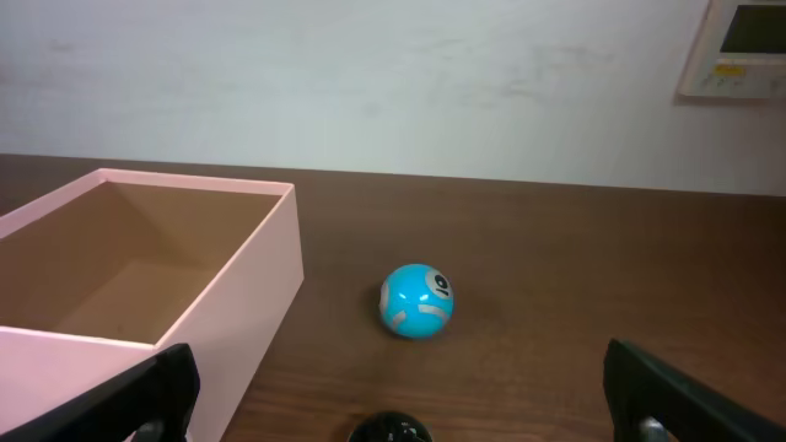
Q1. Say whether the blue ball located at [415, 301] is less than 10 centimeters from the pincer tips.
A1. No.

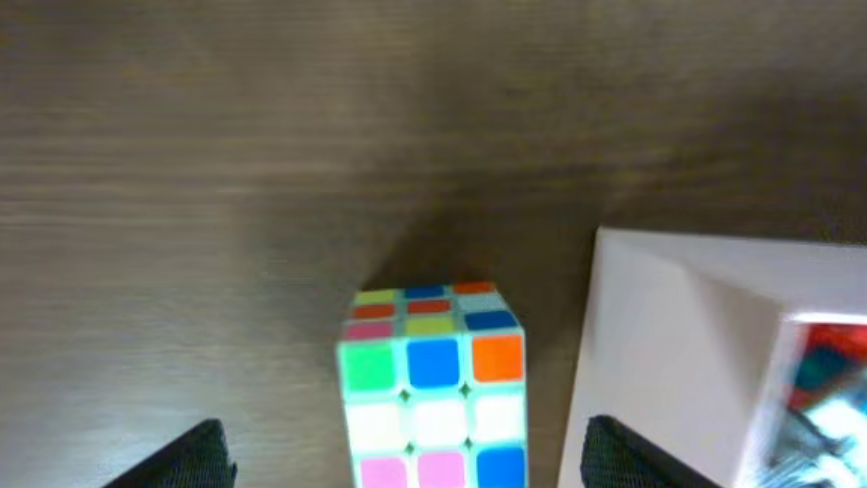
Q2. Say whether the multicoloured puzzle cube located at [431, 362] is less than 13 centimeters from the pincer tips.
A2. Yes.

